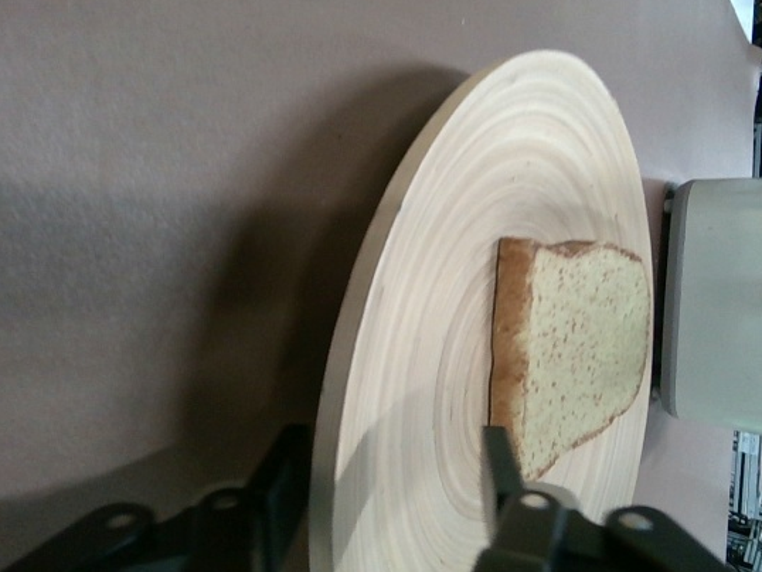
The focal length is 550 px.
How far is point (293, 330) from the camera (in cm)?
17.7
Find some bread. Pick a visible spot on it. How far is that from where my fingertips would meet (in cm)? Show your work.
Where the fingertips would meet: pixel (394, 475), depth ≈ 16.4 cm
Bread: pixel (574, 339), depth ≈ 28.3 cm
Ahead = object depth - fingertip depth = 28.3 - 16.4 = 11.9 cm
Right of the fingertips ≈ 8.5 cm
Down from the fingertips ≈ -2.6 cm
Distance = √(ahead² + right² + down²) = √(11.9² + 8.5² + (-2.6)²) = 14.9 cm
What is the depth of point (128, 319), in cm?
13.5
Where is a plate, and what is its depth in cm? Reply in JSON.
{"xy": [439, 278], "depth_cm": 21.0}
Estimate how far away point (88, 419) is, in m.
0.128
